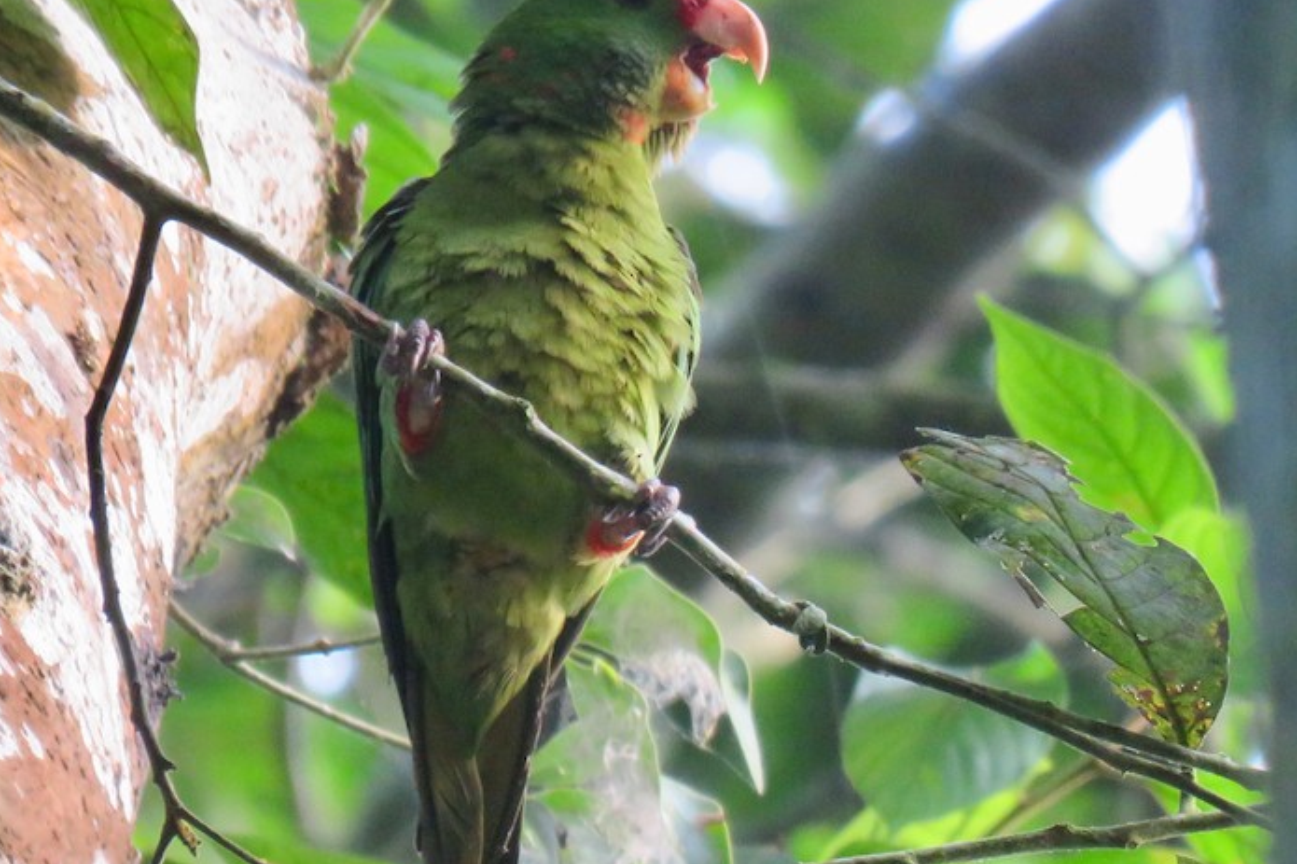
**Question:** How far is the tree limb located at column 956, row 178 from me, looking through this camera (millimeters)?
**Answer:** 1275

